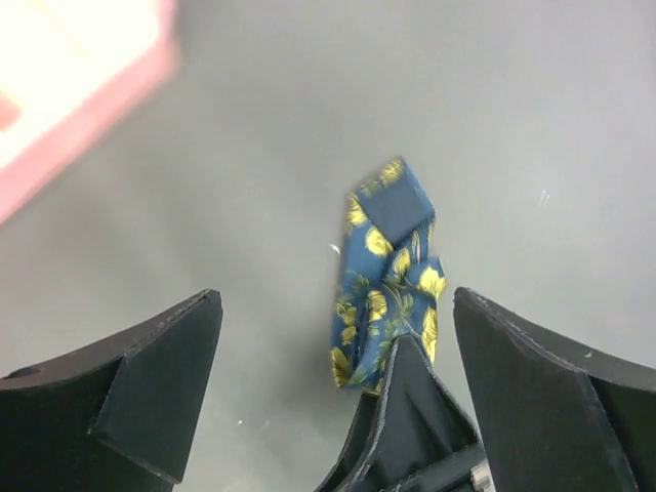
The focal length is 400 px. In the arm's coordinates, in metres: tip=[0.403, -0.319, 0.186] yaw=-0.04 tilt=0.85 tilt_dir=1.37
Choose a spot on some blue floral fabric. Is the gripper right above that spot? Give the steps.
Blue floral fabric: at (393, 282)
Where the gripper would land: (301, 264)
Gap right in the image ≈ 0.072 m
Gap up in the image ≈ -0.014 m
Image right, in the arm's axes = (cos(yaw), sin(yaw)) = (cos(-0.04), sin(-0.04)) = (0.999, -0.040)
Image up, in the arm's axes = (-sin(yaw), cos(yaw)) = (0.040, 0.999)
Move = gap right × image right + gap up × image up = 0.072 × (0.999, -0.040) + (-0.014) × (0.040, 0.999) = (0.071, -0.017) m
New position = tip + move = (0.403, -0.319) + (0.071, -0.017) = (0.474, -0.336) m
Distance to move = √(0.071² + (-0.017)²) = 0.073 m
Lined up (within 0.02 m)? 0.073 ≥ 0.02, so no
